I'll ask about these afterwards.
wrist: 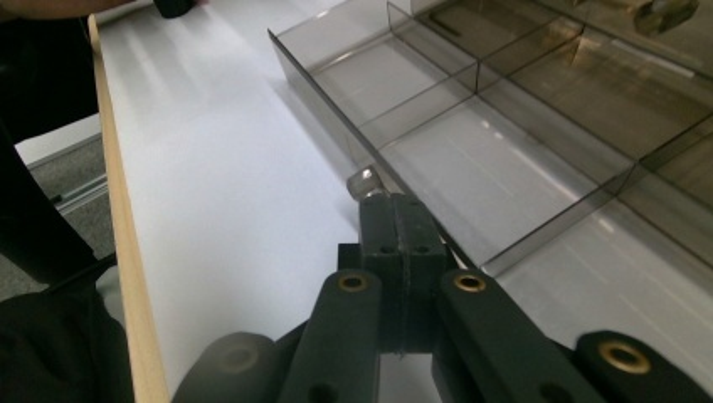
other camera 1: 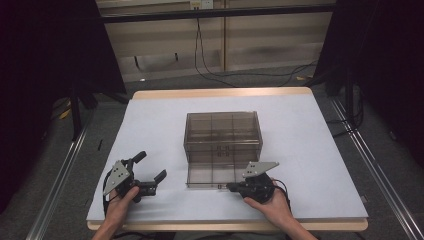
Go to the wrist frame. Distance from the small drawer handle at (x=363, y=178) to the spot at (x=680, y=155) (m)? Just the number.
0.114

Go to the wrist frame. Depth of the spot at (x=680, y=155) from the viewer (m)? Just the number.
0.129

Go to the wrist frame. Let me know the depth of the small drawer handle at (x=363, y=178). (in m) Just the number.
0.116

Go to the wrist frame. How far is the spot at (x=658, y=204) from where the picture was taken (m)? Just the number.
0.124

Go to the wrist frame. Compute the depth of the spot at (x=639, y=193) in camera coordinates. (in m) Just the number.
0.128

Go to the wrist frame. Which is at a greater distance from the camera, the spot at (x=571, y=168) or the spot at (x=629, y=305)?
spot at (x=571, y=168)

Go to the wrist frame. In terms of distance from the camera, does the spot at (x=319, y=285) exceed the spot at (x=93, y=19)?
no

